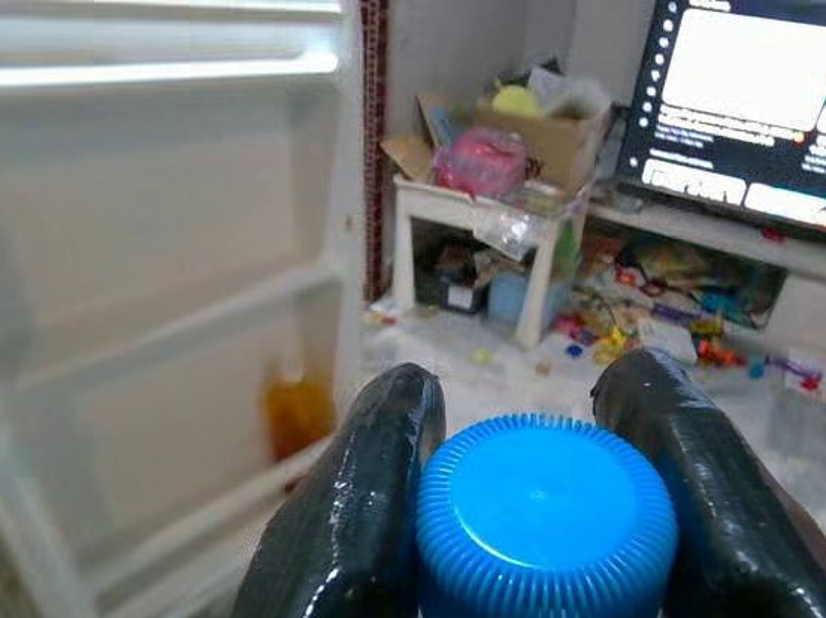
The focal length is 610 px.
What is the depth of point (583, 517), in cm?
6.5
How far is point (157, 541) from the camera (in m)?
0.631
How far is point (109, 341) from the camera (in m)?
0.524
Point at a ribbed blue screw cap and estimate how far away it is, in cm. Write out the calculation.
Position in the image: (542, 532)
Edge pixels: (418, 554), (674, 554)
Size in the image = 674 − 418 = 256 px
Actual size ≈ 2.7 cm
Depth = focal length × actual size / size in the image = 610 × 2.7 / 256 = 6.4 cm
